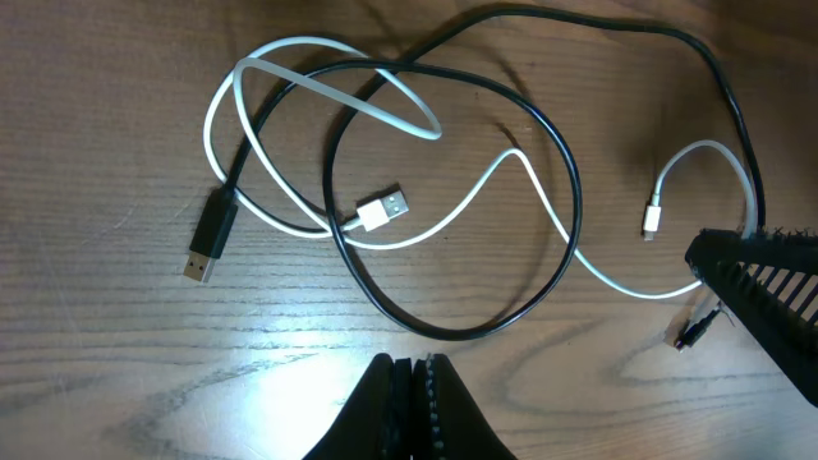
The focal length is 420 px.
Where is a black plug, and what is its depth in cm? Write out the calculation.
Location: (217, 217)
Edge pixels: (197, 228), (226, 238)
Size in the image = sqrt((226 - 197)^2 + (238 - 228)^2) = 31 px
True size: about 1.4 cm
Depth = focal length * true size / size in the image = 420 * 1.4 / 31 = 19.0 cm
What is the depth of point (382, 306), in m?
0.238
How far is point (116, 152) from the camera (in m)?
0.185
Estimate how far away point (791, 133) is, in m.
0.312
